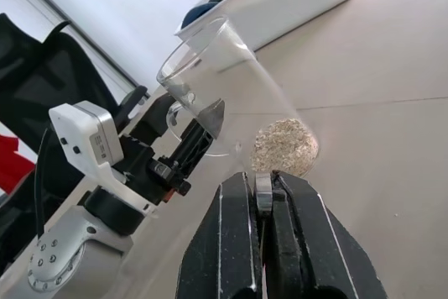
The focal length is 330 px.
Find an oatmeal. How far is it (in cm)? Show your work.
Pixel: (284, 146)
Edges: (255, 142), (316, 150)
Apparent size = √((316 − 255)² + (150 − 142)²) = 62 px
Actual size ≈ 4.6 cm
Depth = focal length × actual size / apparent size = 330 × 4.6 / 62 = 24.5 cm
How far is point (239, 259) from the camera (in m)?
0.060
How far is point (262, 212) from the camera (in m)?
0.076
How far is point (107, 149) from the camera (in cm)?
22.2
